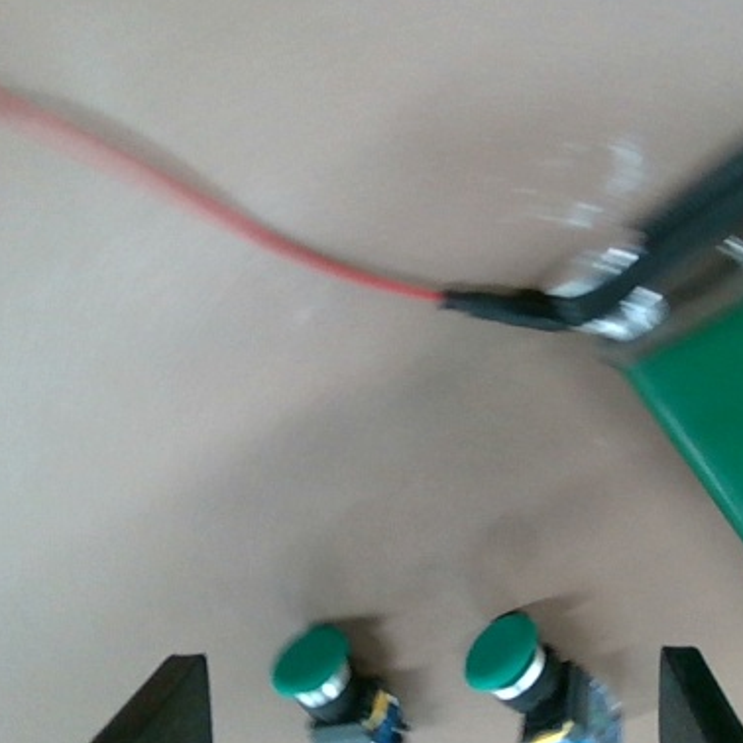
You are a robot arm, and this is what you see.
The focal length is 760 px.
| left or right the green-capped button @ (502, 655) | Right |
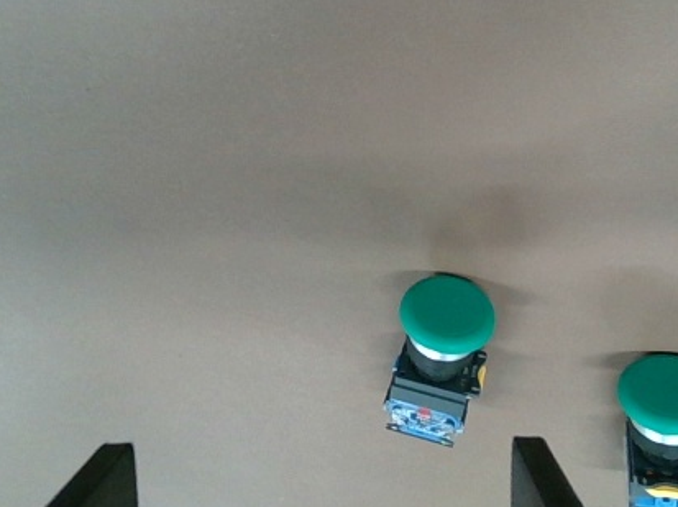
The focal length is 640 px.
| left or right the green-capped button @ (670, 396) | Right |
